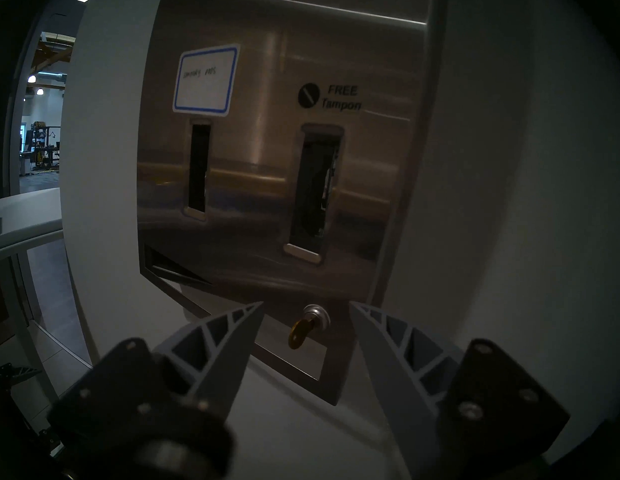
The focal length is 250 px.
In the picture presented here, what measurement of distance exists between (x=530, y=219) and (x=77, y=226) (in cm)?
72.7

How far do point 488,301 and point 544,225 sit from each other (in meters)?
0.113

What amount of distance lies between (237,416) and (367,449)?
249 millimetres

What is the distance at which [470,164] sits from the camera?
247 mm

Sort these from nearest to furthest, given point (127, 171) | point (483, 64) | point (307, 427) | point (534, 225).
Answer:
point (483, 64), point (534, 225), point (127, 171), point (307, 427)

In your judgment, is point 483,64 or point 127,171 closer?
point 483,64

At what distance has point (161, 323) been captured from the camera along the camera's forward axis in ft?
1.336

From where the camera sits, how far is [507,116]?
0.739ft

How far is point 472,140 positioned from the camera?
0.789 ft

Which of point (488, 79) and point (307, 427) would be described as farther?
point (307, 427)

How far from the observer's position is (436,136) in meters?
0.248

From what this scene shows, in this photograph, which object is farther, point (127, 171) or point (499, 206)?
point (127, 171)

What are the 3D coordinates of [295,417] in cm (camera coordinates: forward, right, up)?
(39.2, -2.4, -30.8)

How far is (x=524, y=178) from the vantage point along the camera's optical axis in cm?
23.7

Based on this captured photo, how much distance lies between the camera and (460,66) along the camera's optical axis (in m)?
0.223

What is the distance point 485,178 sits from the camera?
247mm

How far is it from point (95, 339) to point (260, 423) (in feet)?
1.422

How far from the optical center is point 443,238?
10.73 inches

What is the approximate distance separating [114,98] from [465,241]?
52.5cm

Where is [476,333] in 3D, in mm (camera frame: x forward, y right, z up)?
(289, 215, -122)

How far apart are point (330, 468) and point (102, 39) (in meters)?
0.869

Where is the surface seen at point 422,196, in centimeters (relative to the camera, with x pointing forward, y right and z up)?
(26.7, 12.6, 4.9)

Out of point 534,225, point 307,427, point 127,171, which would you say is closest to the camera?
point 534,225
